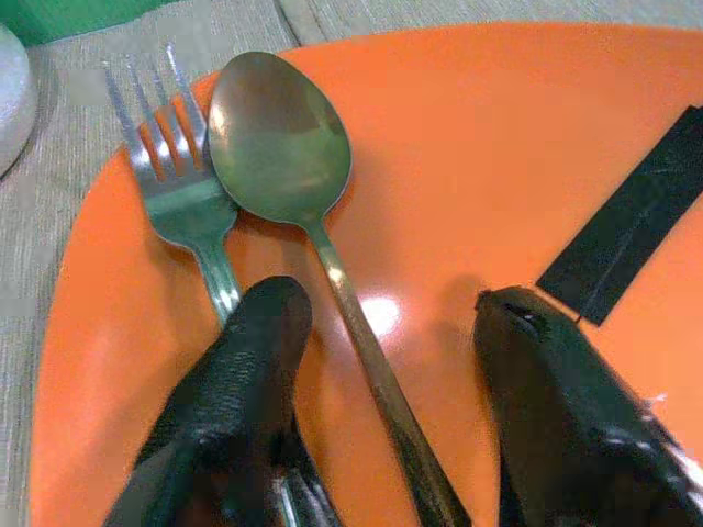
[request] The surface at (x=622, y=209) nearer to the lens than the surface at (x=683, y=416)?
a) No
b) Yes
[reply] a)
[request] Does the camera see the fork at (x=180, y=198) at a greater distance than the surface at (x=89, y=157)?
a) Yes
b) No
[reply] b)
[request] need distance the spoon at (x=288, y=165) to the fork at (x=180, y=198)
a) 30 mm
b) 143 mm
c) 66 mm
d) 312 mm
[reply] a)
